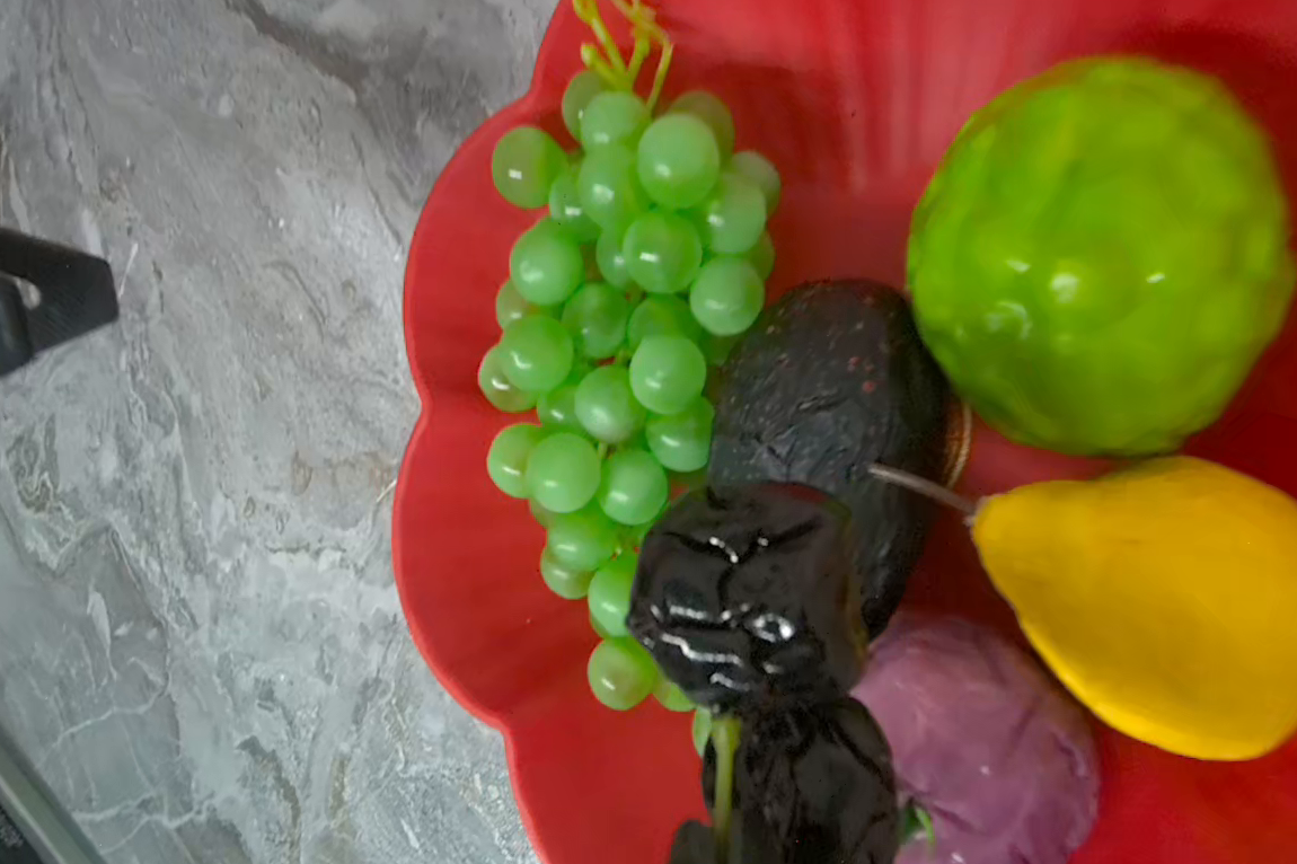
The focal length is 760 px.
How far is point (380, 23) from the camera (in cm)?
30.5
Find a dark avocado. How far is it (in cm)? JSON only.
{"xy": [832, 398], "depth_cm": 16.0}
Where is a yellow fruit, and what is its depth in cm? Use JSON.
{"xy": [1179, 587], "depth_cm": 12.8}
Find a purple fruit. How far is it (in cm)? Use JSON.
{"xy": [990, 737], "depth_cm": 13.9}
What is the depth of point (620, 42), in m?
0.201
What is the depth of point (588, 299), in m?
0.193
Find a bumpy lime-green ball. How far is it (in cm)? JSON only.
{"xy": [1095, 262], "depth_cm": 12.1}
